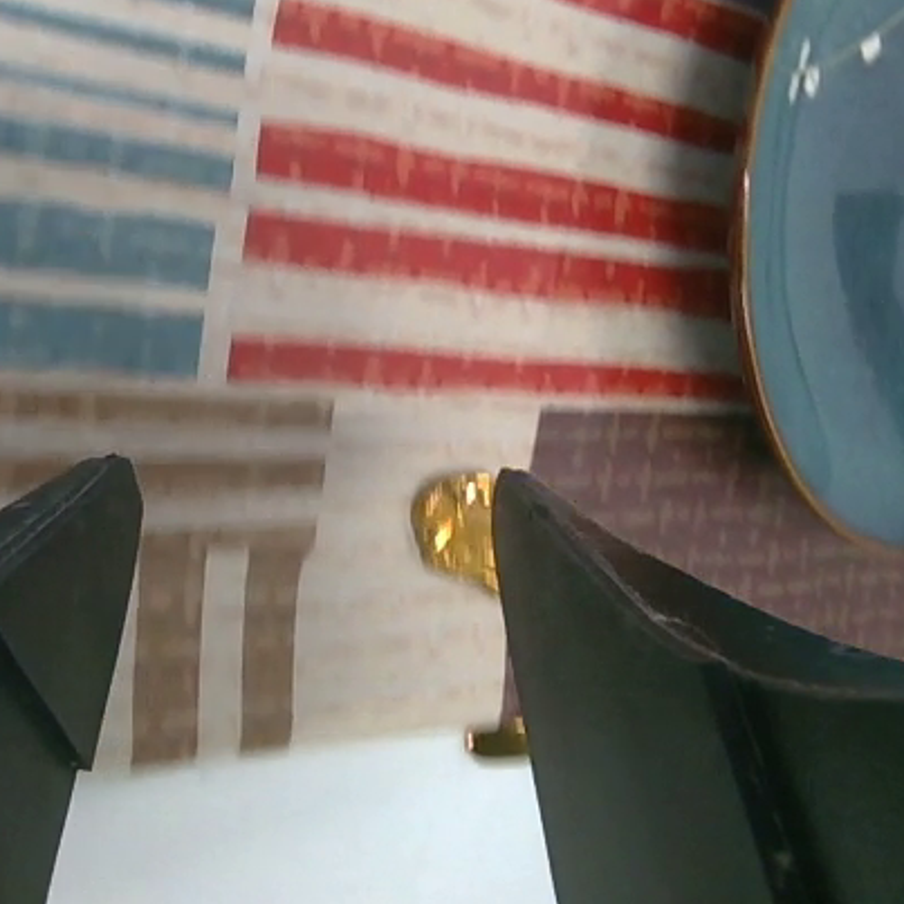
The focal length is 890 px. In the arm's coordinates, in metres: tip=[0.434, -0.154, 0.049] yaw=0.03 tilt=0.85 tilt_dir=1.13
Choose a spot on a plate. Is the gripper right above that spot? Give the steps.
Plate: at (891, 207)
Spot straight below the gripper: (217, 437)
Offset right in the picture ≈ 0.205 m
Offset up in the picture ≈ 0.052 m
Picture right, in the arm's axes = (cos(yaw), sin(yaw)) = (cos(0.03), sin(0.03)) = (1.000, 0.030)
Picture up, in the arm's axes = (-sin(yaw), cos(yaw)) = (-0.030, 1.000)
Move = offset right · picture right + offset up · picture up = 0.205 · (1.000, 0.030) + 0.052 · (-0.030, 1.000) = (0.203, 0.058) m
Goal = tip + move = (0.434, -0.154) + (0.203, 0.058) = (0.637, -0.096) m
Distance to move = √(0.203² + 0.058²) = 0.211 m
Lined up (within 0.02 m)? 0.211 ≥ 0.02, so no
